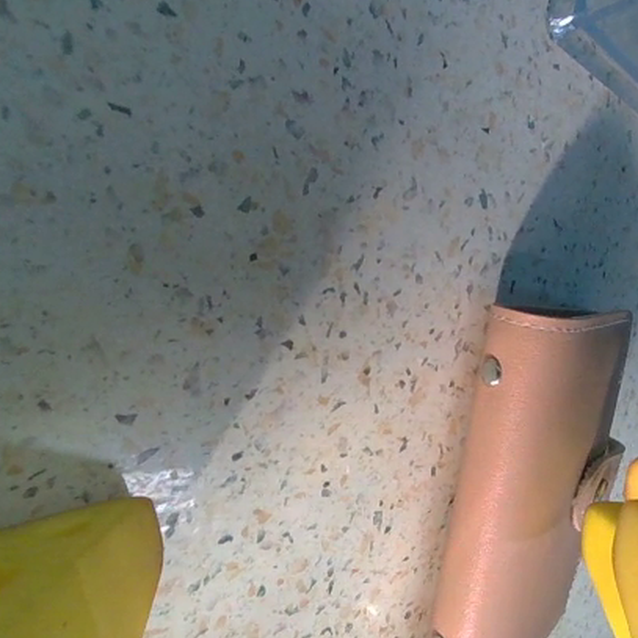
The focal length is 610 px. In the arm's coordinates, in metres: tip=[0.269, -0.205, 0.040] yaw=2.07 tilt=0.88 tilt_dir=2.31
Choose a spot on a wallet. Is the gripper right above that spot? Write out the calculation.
Wallet: at (535, 499)
Going straight down, the gripper lands at: (263, 464)
Error right in the picture: about 0.065 m
Error up in the picture: about -0.030 m
Picture right, in the arm's axes = (cos(yaw), sin(yaw)) = (cos(2.07), sin(2.07)) = (-0.479, 0.878)
Picture up, in the arm's axes = (-sin(yaw), cos(yaw)) = (-0.878, -0.479)
Move = error right * picture right + error up * picture up = 0.065 * (-0.479, 0.878) + (-0.030) * (-0.878, -0.479) = (-0.005, 0.071) m
Target = tip + move = (0.269, -0.205) + (-0.005, 0.071) = (0.264, -0.134) m
Distance to move = sqrt((-0.005)^2 + 0.071^2) = 0.071 m
Lined up (within 0.02 m)? 0.071 >= 0.02, so no
